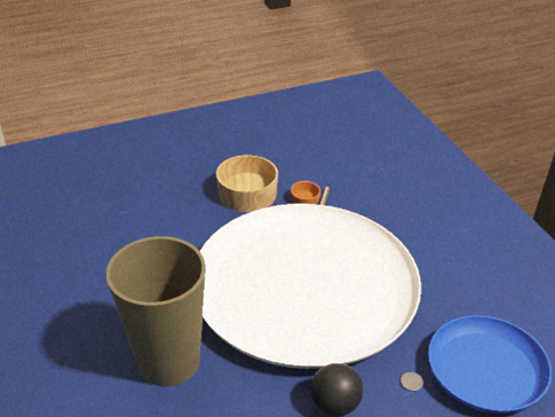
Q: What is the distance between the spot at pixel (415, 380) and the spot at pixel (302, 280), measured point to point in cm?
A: 15 centimeters.
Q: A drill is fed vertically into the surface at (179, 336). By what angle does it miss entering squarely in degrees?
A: 84 deg.
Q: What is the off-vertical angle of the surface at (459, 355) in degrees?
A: 90 deg.
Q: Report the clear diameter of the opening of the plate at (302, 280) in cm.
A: 21 centimeters.
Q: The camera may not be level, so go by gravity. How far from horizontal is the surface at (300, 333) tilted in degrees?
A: 0 deg.
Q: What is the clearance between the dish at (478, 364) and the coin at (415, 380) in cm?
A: 1 centimeter.
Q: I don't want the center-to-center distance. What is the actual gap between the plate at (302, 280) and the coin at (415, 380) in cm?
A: 3 centimeters.
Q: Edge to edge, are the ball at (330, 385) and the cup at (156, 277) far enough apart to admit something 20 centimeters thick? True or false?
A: False.
